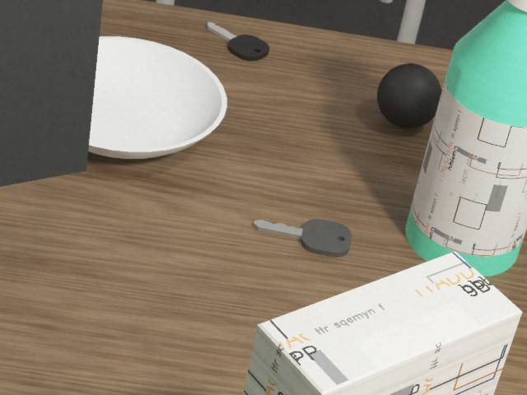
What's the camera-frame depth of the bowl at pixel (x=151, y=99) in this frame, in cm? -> around 86.9 cm
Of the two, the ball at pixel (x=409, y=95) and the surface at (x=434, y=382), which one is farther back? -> the ball at pixel (x=409, y=95)
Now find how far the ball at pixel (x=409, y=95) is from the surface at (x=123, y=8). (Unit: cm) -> around 21.1 cm
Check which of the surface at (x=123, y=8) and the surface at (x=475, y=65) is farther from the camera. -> the surface at (x=123, y=8)
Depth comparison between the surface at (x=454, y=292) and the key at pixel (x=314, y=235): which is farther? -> the key at pixel (x=314, y=235)
